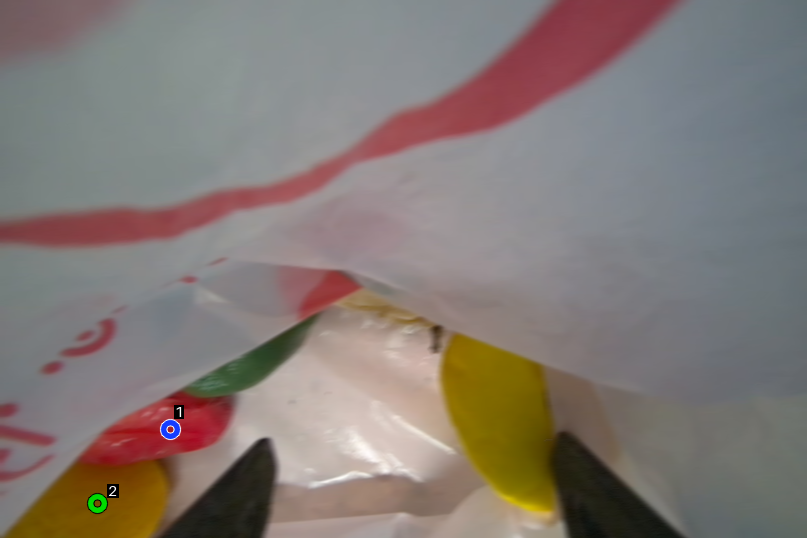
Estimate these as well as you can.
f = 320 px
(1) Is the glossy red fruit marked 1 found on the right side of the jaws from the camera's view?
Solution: no
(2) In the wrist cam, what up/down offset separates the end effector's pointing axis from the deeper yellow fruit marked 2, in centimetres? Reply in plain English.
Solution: In end-effector coordinates, the vertical delta from the gripper's pointing axis to the deeper yellow fruit marked 2 is 6cm down.
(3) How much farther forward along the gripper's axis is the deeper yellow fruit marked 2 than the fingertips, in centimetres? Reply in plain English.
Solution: Depth-wise, along the approach, the deeper yellow fruit marked 2 lies in front of the fingers by 2cm.
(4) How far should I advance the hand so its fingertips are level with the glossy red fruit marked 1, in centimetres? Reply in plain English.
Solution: For the fingertips to be even with the glossy red fruit marked 1, the arm must advance 4cm.
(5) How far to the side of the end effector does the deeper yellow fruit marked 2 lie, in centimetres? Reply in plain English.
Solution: To line the gripper up with the deeper yellow fruit marked 2, it needs to move 14cm left.
